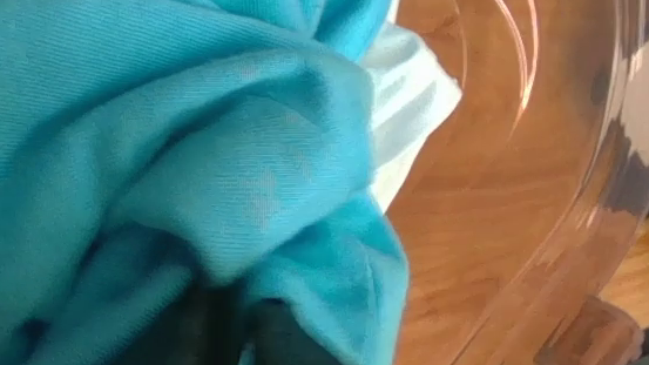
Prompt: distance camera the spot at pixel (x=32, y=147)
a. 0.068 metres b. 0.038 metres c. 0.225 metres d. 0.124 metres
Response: d.

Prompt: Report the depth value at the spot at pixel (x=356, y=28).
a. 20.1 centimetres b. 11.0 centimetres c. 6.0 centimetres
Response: a.

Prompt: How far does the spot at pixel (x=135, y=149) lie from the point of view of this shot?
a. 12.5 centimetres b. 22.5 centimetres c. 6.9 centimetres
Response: a.

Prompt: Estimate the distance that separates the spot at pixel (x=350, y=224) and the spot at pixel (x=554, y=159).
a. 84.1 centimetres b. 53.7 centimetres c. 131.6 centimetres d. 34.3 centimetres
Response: d.

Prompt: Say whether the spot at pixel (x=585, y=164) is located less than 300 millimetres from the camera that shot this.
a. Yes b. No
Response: b.

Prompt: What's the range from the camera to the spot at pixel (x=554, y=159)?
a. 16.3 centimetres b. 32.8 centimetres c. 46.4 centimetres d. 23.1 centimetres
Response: c.

